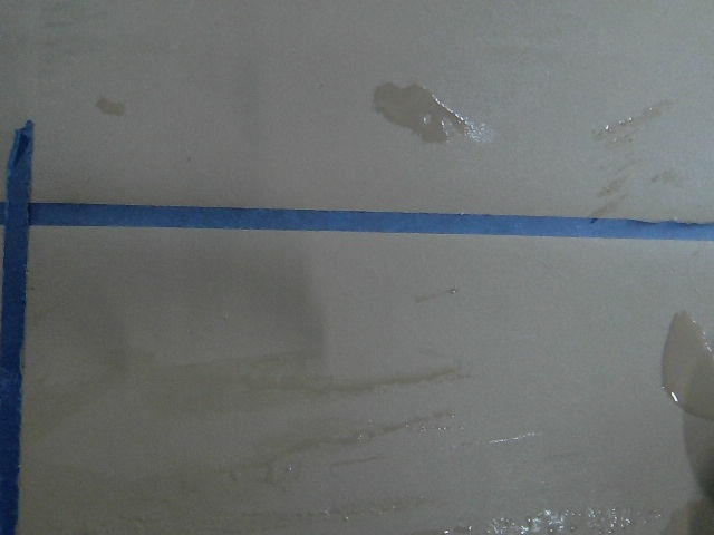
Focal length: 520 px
How far does the camera sit from the surface at x=655, y=427 (m)? Leave out the unit.
0.261
What's the camera depth reading for the surface at x=692, y=171 (m)? Leave out the unit.
0.272
Range to the surface at x=103, y=484 (m)? Leave out the unit.
0.225
Report the depth value at the surface at x=65, y=278. Answer in m. Leave out the unit.
0.227
What's the distance to the surface at x=30, y=300 from the camera position (m)? Leave out the unit.
0.225
Give the depth of the surface at x=686, y=489 relative to the camera. Answer in m. Leave out the unit.
0.262
